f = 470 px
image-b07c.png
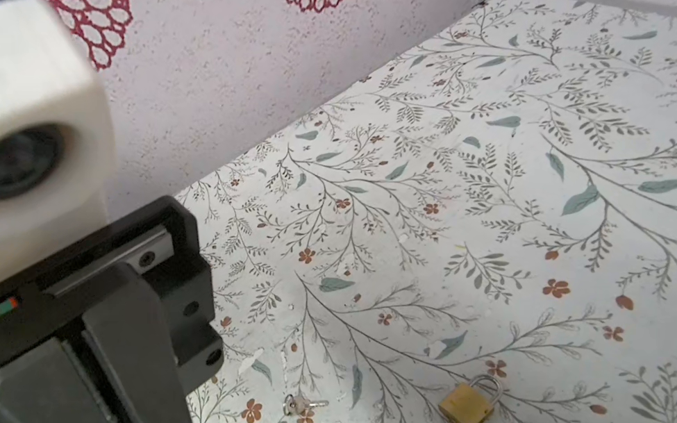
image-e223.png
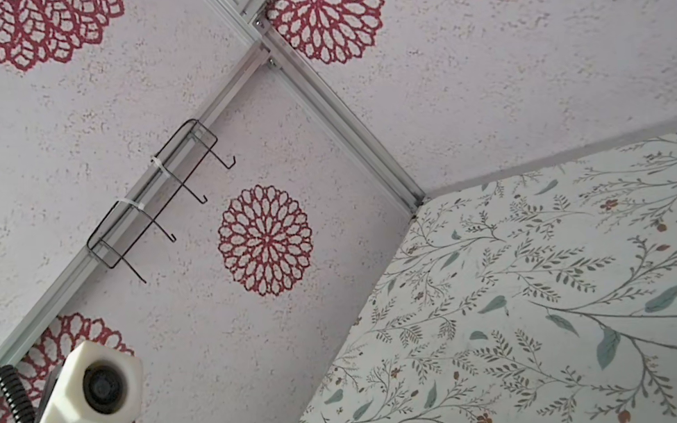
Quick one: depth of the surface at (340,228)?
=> roughly 84.6 cm
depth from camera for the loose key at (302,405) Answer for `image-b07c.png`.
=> roughly 37.2 cm
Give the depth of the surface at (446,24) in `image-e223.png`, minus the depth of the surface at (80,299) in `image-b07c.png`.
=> 55.8 cm
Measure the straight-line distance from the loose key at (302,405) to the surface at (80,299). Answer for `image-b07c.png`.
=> roughly 29.3 cm
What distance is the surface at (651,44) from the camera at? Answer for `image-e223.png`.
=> roughly 58.8 cm
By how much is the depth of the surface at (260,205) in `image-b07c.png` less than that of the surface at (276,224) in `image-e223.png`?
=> 20.9 cm
